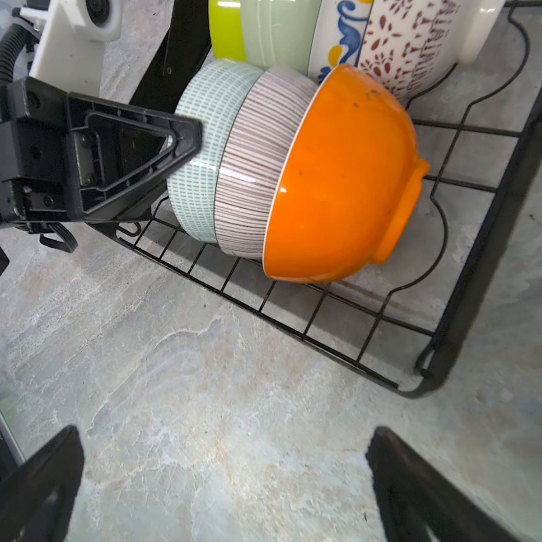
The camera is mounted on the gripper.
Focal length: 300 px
Q: To push the orange bowl at (354, 168) off the farther of the photo's left and right edges, which side of it do I poke, left or right?
A: Right.
Q: After spinning the image half a turn, is the orange bowl at (354, 168) on the right-hand side?
A: No.
